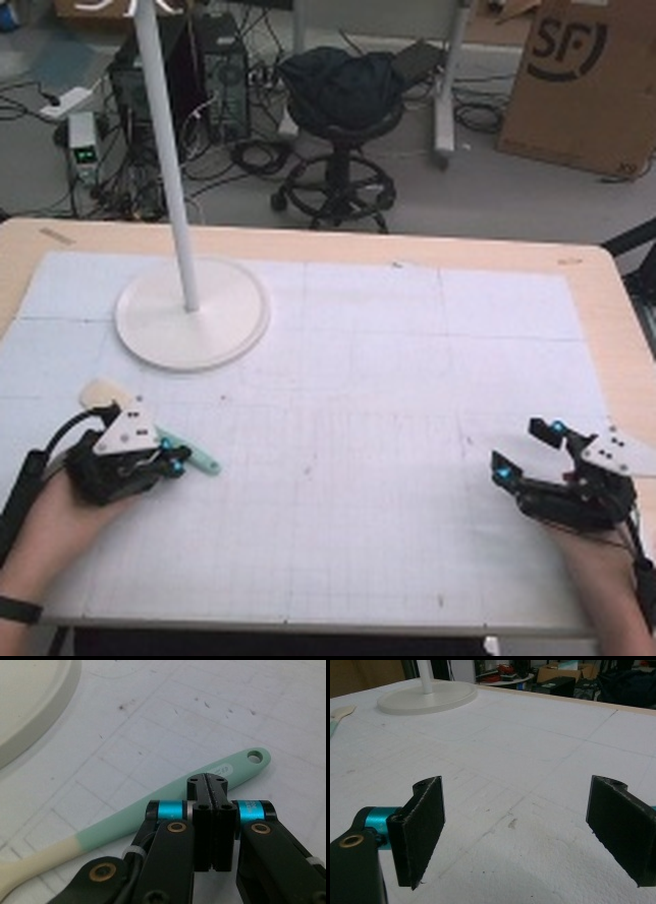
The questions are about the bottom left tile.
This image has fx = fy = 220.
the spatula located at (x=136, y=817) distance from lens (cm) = 9.9
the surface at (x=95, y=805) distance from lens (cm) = 12.4
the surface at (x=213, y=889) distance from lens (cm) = 9.3
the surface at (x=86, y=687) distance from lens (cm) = 17.6
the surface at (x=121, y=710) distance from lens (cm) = 15.7
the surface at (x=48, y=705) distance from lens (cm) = 15.6
